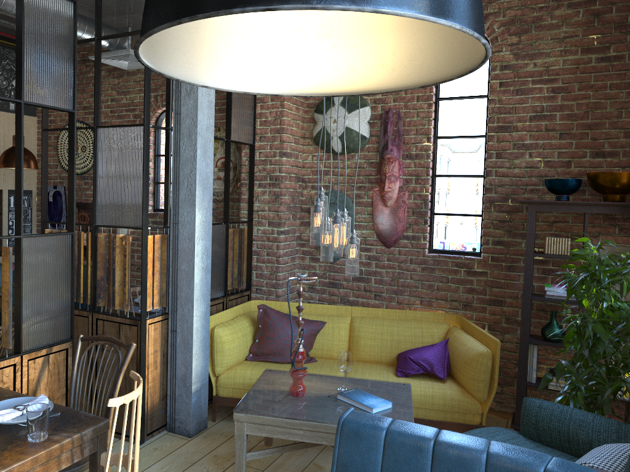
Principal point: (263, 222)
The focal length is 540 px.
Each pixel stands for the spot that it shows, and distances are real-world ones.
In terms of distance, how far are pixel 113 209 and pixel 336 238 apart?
1.55 m

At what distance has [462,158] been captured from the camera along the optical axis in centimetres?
433

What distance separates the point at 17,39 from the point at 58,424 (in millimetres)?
1814

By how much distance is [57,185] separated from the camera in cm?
632

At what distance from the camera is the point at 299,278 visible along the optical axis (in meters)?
3.03

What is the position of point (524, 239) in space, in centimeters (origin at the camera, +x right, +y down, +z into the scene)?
(194, 13, 402)

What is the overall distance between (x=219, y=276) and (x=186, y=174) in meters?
1.05

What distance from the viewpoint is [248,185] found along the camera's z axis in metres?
4.72

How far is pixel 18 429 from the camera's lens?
2.10m

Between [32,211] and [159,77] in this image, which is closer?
[159,77]

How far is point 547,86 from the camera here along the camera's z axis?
3.92 meters

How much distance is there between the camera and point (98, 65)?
12.0ft

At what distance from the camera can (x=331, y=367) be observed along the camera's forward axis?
4040mm

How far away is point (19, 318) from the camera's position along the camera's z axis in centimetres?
271

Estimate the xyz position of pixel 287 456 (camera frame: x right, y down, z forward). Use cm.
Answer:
(15, 149, 344)

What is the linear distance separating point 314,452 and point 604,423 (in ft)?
5.61

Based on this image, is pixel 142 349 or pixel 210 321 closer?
pixel 142 349

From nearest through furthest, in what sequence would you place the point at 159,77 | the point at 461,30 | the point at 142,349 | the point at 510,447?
the point at 461,30, the point at 510,447, the point at 142,349, the point at 159,77

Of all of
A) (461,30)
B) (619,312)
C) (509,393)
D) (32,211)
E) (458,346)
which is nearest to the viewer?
(461,30)

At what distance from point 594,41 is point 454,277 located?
6.36 feet

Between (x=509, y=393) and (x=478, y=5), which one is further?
(x=509, y=393)

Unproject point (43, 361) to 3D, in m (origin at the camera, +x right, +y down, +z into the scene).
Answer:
(-1.15, 0.74, 2.85)

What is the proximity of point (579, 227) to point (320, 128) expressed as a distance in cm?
210
